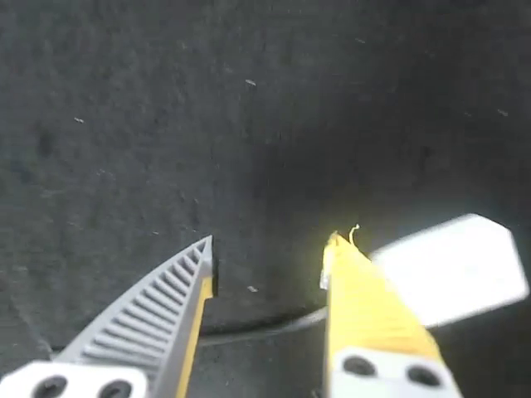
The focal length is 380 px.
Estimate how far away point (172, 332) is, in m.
0.085
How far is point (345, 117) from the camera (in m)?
0.153
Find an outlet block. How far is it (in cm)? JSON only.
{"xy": [452, 269], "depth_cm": 15.0}
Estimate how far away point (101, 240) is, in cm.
15.9
